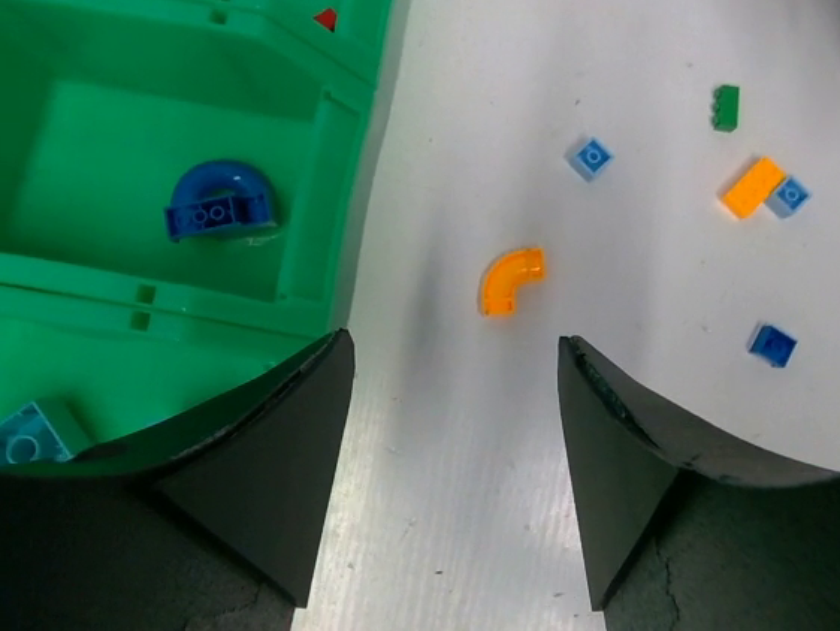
Of the gripper's left or right sides in the wrist camera view, which one has the blue arch?
1. left
2. right
=> 1.
Would a person facing the camera need to reach to their right to get the blue arch?
1. yes
2. no
=> 1.
